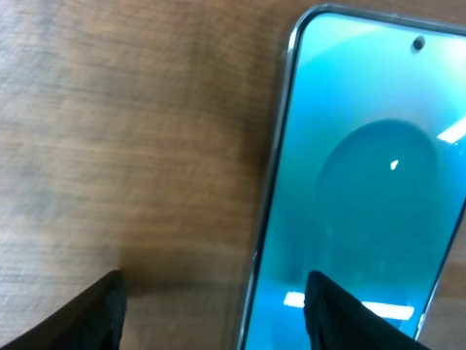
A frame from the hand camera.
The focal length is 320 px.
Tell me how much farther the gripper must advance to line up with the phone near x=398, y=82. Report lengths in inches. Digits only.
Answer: 0.7
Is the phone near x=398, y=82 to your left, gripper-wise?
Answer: nope
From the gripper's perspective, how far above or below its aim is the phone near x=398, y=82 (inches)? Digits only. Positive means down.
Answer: -2.3
